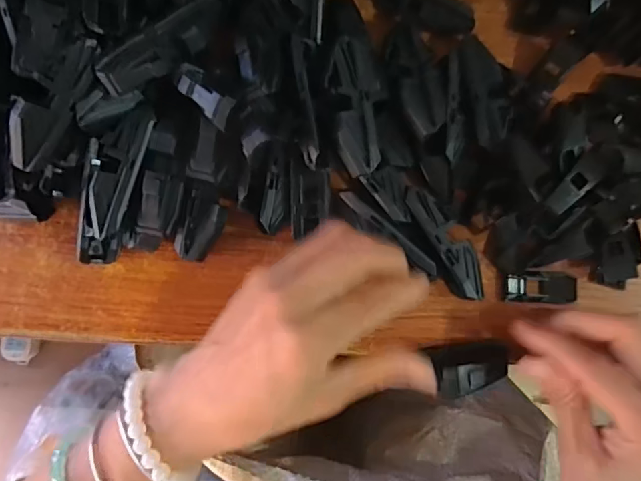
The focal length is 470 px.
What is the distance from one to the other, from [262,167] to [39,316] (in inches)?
5.96

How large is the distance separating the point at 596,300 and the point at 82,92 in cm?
30.2

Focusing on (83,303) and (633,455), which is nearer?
(633,455)

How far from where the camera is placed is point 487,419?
39.0 cm

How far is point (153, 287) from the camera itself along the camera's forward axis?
0.278 meters

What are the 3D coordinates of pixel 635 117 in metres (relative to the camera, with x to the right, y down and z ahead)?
(0.196, -0.077, 0.279)

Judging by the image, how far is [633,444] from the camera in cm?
20.3

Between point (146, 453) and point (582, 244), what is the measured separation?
24.7 centimetres

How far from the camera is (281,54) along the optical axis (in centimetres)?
24.9

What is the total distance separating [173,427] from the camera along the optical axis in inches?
8.64

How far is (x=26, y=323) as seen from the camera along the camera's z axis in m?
0.275

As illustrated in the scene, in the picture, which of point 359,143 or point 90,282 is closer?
point 359,143

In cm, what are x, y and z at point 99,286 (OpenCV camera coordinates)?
(-12.6, 2.6, 27.9)

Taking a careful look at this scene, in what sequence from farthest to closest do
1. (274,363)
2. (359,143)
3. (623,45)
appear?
1. (623,45)
2. (359,143)
3. (274,363)

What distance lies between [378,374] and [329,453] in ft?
1.057

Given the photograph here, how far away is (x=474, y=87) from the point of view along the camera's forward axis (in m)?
0.264

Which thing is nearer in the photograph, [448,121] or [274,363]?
[274,363]

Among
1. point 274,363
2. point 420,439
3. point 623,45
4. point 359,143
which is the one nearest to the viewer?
point 274,363

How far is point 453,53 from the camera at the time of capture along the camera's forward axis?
0.889 ft

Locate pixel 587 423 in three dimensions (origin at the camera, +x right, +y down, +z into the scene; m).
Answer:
(0.127, 0.087, 0.220)

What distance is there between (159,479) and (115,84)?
186 mm

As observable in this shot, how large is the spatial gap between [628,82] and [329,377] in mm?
252

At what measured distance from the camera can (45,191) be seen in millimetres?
266
